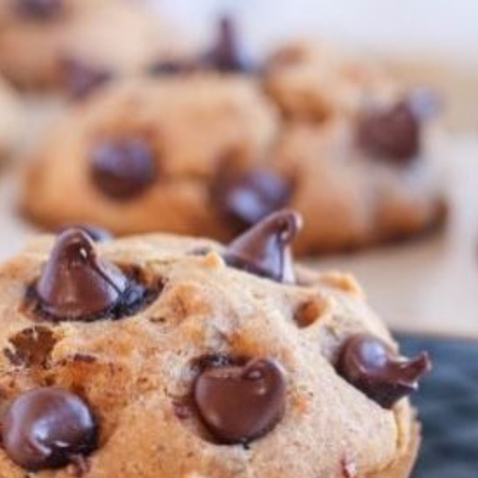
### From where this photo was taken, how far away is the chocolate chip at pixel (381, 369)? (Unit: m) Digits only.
0.32

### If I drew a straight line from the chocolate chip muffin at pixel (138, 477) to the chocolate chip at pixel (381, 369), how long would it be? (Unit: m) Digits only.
0.04

